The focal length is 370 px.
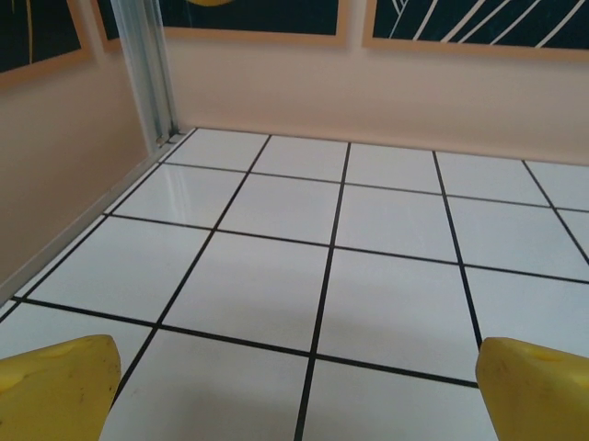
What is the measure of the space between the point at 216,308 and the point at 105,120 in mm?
287

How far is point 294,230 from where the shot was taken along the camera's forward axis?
1.013 ft

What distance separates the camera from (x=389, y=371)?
206mm

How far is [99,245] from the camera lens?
29.0 cm

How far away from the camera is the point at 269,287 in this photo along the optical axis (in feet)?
0.84

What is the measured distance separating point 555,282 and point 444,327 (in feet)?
0.34

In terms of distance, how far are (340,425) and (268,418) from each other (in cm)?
3.7

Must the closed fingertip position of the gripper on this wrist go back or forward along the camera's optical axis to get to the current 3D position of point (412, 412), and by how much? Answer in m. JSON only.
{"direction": "forward", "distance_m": 0.094}

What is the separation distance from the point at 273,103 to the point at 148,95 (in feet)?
0.53

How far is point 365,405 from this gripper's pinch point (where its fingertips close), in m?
0.12

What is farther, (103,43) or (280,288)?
(103,43)

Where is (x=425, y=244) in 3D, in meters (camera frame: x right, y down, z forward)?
(0.108, 0.018, 0.297)

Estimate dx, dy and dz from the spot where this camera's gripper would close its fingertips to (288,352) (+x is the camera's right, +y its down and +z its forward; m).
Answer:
(-0.004, 0.043, 0.122)

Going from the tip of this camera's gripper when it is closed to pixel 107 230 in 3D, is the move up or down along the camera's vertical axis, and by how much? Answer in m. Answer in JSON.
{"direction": "up", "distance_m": 0.028}

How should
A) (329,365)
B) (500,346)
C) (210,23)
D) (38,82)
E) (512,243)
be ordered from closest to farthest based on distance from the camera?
(500,346) < (329,365) < (512,243) < (38,82) < (210,23)

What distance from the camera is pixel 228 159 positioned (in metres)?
0.41

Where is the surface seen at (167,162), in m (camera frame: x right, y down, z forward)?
(-0.138, -0.067, 0.403)

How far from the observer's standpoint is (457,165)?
406 mm

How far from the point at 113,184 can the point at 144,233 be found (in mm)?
160

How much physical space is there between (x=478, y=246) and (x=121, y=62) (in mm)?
433

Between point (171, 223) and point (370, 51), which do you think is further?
point (370, 51)

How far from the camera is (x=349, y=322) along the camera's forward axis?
23.3 cm

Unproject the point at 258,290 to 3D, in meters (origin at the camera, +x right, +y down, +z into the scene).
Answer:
(-0.024, 0.048, 0.254)

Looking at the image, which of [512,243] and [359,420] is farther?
[512,243]

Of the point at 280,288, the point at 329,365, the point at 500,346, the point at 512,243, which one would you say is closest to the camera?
the point at 500,346

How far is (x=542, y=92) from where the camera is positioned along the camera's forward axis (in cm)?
40.8

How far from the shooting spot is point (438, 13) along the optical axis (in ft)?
1.27
